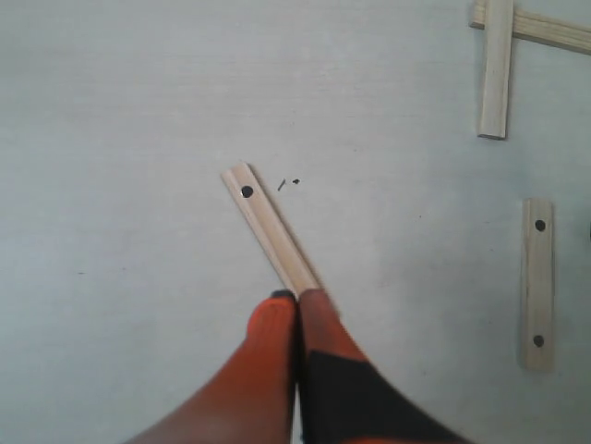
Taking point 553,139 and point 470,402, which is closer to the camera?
point 470,402

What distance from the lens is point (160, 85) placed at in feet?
0.953

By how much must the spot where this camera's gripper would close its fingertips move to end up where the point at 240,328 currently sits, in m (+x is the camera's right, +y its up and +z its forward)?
(-0.033, -0.043, 0.149)

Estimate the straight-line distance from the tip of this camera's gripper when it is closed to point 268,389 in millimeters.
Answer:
48

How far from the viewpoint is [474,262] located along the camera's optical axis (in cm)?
30.2

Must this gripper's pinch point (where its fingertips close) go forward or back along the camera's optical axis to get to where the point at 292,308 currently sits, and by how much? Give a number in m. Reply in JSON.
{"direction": "back", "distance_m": 0.017}

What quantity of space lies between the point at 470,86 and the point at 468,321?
0.536ft

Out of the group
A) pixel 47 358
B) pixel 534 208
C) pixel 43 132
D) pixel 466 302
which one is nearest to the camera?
pixel 47 358

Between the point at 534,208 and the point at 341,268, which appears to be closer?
the point at 341,268

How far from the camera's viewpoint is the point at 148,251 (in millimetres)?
269

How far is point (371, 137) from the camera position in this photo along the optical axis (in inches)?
12.11

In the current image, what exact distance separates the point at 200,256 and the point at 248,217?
37 millimetres

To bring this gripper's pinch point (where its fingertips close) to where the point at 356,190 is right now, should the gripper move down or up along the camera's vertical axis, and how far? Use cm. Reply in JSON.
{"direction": "up", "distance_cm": 3.9}

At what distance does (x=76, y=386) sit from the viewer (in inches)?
9.76

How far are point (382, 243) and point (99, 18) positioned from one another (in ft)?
0.760

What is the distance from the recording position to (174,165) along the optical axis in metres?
0.282

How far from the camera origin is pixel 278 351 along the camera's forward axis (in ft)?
0.279

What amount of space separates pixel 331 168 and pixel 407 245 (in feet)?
0.232

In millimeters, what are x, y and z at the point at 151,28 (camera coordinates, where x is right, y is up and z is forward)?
(-92, 112, 297)

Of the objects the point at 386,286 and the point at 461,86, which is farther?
the point at 461,86

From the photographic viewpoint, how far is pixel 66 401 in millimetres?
246

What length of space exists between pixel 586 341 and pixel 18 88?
0.394 m

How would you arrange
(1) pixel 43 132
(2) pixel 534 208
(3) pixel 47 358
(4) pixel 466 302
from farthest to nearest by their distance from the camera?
(2) pixel 534 208 → (4) pixel 466 302 → (1) pixel 43 132 → (3) pixel 47 358

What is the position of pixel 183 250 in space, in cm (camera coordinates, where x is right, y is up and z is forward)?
(-6.6, -2.9, 27.2)

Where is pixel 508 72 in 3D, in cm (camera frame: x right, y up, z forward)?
(15.2, 9.1, 32.5)

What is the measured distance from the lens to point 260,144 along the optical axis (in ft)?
0.963

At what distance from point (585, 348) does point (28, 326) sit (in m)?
0.343
